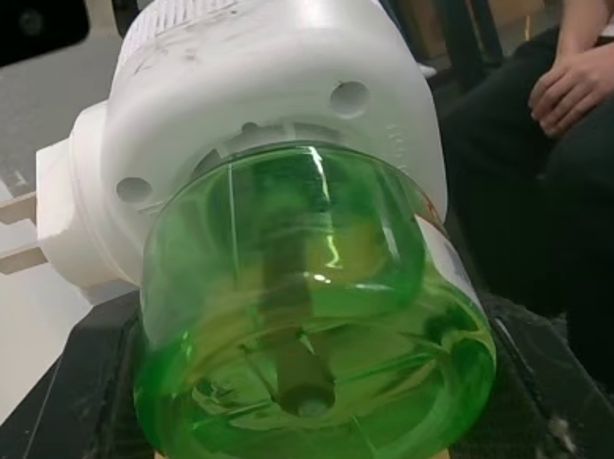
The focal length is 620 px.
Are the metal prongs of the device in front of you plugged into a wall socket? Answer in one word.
No
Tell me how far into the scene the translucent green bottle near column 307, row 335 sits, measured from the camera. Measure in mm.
65
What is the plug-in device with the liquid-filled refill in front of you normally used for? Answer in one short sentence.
It plugs into a wall socket and heats the liquid to release a vapour, such as an insect repellent or air freshener.
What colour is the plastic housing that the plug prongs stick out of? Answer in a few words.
White.
